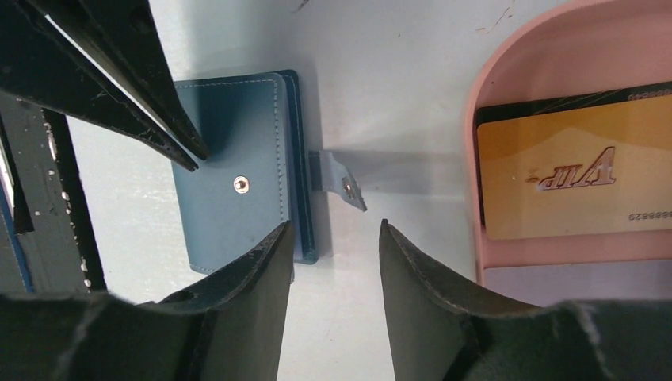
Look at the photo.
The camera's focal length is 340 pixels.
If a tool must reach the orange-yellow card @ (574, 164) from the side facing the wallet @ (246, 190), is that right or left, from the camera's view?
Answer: left
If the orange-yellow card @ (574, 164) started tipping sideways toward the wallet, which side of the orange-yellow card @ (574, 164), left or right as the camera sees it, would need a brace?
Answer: left
